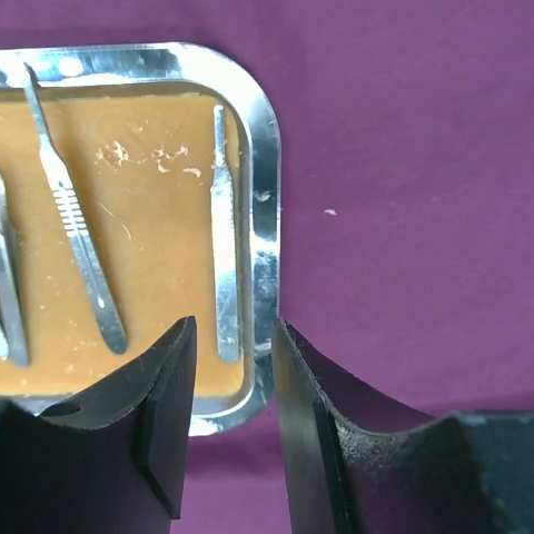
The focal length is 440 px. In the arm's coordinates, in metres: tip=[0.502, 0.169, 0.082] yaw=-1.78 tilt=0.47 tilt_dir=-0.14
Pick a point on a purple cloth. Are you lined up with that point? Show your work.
Purple cloth: at (432, 114)
Going straight down, the gripper lands at: (238, 263)
Gap right in the picture ≈ 0.078 m
Gap up in the picture ≈ 0.066 m
Picture right, in the arm's axes = (cos(yaw), sin(yaw)) = (cos(-1.78), sin(-1.78)) = (-0.208, -0.978)
Picture up, in the arm's axes = (-sin(yaw), cos(yaw)) = (0.978, -0.208)
Move = gap right × picture right + gap up × picture up = 0.078 × (-0.208, -0.978) + 0.066 × (0.978, -0.208) = (0.048, -0.090) m
Target = tip + move = (0.502, 0.169) + (0.048, -0.090) = (0.550, 0.079) m
Distance to move = √(0.048² + (-0.090)²) = 0.102 m
Lined up (within 0.02 m)? 0.102 ≥ 0.02, so no
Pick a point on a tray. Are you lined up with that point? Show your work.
Tray: at (167, 69)
Going straight down, the gripper lands at: (238, 263)
Gap right in the picture ≈ -0.026 m
Gap up in the picture ≈ 0.080 m
Picture right, in the arm's axes = (cos(yaw), sin(yaw)) = (cos(-1.78), sin(-1.78)) = (-0.208, -0.978)
Picture up, in the arm's axes = (-sin(yaw), cos(yaw)) = (0.978, -0.208)
Move = gap right × picture right + gap up × picture up = -0.026 × (-0.208, -0.978) + 0.080 × (0.978, -0.208) = (0.084, 0.009) m
Target = tip + move = (0.502, 0.169) + (0.084, 0.009) = (0.586, 0.178) m
Distance to move = √(0.084² + 0.009²) = 0.084 m
Lined up (within 0.02 m)? 0.084 ≥ 0.02, so no
